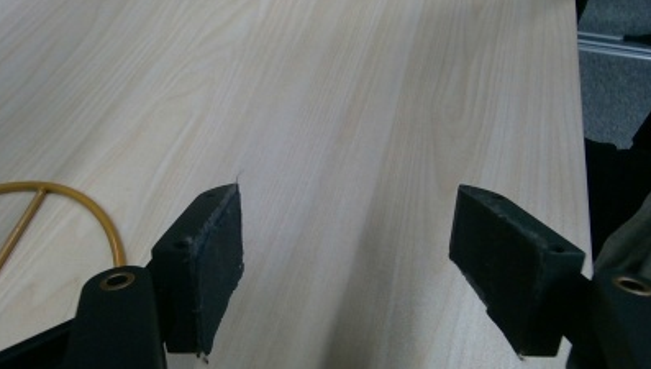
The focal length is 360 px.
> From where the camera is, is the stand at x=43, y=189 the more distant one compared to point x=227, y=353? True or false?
true
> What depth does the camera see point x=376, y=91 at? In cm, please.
About 23.0 cm.
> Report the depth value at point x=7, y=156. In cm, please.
Around 21.7 cm.
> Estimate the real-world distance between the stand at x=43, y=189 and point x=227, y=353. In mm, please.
~147 mm
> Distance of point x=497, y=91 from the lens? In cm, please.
I'd estimate 22.6 cm.
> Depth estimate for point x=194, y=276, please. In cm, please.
It's roughly 7.1 cm from the lens.
